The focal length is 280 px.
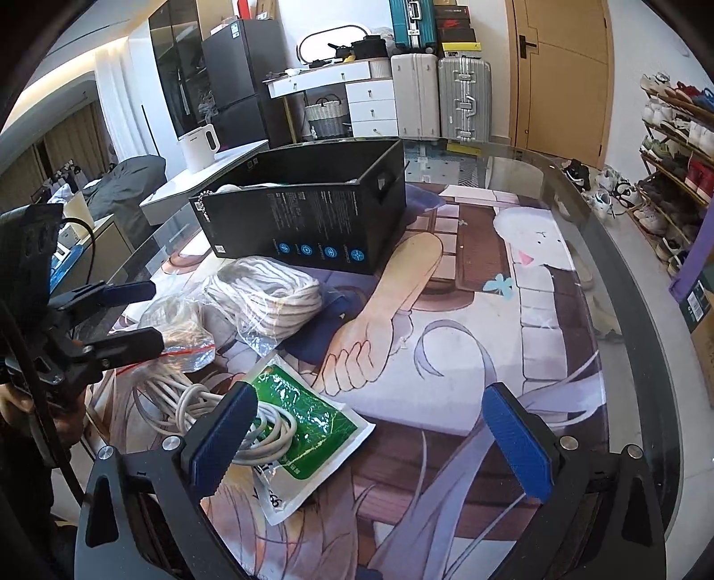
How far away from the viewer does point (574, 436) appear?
107 millimetres

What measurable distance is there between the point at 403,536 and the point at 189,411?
12.6 centimetres

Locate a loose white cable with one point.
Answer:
[183,404]

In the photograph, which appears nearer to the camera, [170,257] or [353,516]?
[353,516]

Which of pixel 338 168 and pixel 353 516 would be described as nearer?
pixel 353 516

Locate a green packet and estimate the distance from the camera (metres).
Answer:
(303, 419), 0.128 metres

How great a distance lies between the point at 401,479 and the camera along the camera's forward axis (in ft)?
0.36

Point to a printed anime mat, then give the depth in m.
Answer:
(468, 357), 0.151 m

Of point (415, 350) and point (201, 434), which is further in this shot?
point (415, 350)

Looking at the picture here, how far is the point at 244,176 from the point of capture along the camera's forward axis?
0.850 ft

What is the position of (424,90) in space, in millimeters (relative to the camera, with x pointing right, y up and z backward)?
(350, 1432, -1342)

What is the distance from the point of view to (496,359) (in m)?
0.15

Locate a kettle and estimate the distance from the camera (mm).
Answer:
(200, 147), 981 mm

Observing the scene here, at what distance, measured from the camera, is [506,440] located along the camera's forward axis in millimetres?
81

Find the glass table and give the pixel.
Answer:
(625, 312)

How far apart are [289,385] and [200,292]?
0.11m

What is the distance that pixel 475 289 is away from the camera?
0.19 m

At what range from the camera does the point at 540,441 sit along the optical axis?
0.206 ft

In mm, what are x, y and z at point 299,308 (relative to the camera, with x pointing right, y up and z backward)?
(-43, 0, -160)

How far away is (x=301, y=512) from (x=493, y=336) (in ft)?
0.48

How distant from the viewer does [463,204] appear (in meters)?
0.27

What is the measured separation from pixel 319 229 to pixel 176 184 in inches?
53.33
